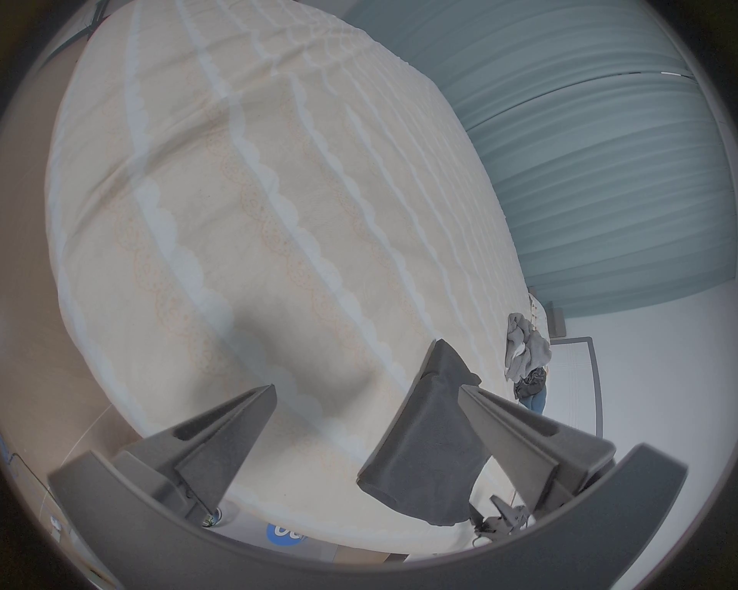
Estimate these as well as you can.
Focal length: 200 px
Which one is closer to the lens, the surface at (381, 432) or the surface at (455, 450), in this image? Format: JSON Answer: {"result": "surface at (381, 432)"}
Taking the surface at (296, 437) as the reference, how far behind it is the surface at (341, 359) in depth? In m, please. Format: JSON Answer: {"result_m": 0.034}
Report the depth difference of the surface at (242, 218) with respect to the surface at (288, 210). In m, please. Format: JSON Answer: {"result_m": -0.024}
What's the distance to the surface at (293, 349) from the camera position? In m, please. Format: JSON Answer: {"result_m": 0.122}
